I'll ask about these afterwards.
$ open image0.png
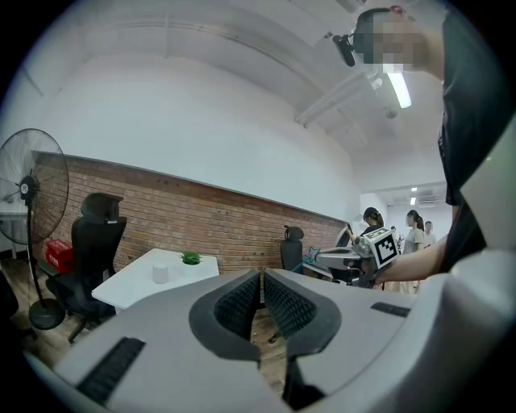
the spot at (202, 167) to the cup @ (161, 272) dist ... 0.92 meters
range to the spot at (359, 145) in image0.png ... 2.20 meters
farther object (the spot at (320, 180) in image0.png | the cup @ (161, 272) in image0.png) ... The spot at (320, 180) in image0.png
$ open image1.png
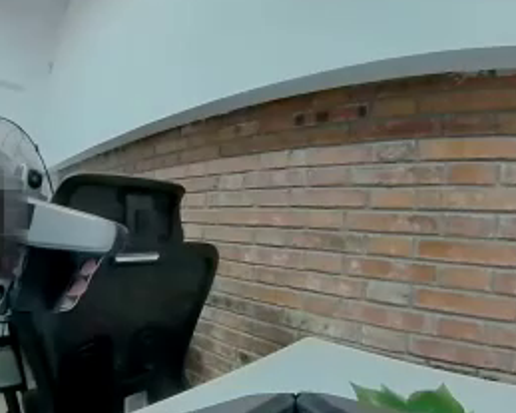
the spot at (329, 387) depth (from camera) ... 0.52 meters
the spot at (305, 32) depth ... 0.75 meters
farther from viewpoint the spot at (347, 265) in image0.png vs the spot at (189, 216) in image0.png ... The spot at (189, 216) in image0.png
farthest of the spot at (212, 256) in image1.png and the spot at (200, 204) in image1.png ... The spot at (200, 204) in image1.png
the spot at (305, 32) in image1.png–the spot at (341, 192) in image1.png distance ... 0.44 meters
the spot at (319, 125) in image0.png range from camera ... 2.02 meters
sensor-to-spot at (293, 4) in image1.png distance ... 0.79 meters
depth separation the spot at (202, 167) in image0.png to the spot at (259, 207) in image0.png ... 0.41 meters
